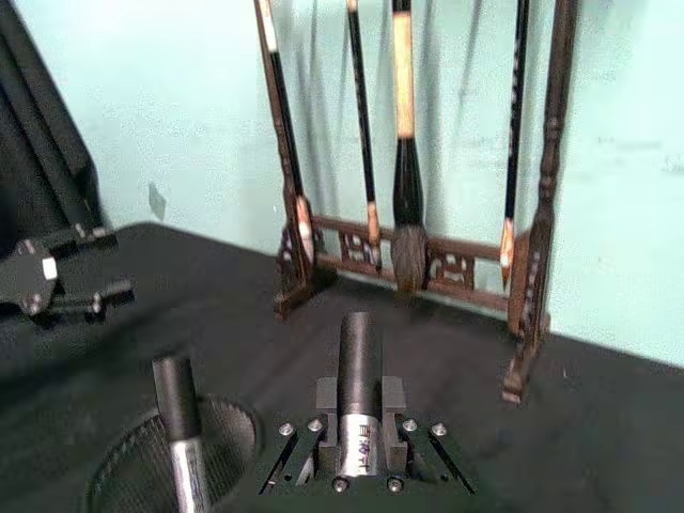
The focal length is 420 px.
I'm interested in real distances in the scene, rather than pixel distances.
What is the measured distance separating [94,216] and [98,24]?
45.3cm

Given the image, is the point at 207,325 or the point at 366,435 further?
the point at 207,325

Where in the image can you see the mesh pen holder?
(231, 445)

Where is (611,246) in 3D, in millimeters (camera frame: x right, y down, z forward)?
(214, -8, 327)

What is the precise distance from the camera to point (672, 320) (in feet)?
1.06

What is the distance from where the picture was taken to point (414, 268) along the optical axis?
0.36 meters

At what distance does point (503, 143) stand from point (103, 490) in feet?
1.17

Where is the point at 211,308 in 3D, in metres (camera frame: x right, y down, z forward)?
(-0.156, 0.063, 0.512)

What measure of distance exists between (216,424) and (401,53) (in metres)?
0.27

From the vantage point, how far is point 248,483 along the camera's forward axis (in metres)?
0.12

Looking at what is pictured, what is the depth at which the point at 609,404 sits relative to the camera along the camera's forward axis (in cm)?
31.2

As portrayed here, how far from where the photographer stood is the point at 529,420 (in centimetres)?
30.9

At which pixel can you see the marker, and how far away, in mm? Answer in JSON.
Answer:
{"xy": [358, 369], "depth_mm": 154}

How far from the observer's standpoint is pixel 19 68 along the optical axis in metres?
0.78

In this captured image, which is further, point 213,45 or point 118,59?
point 118,59

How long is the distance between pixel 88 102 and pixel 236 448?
0.78 m

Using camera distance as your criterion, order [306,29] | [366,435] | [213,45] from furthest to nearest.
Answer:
[213,45] > [306,29] > [366,435]

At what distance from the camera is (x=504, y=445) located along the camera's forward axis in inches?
11.58

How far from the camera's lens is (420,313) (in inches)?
17.50
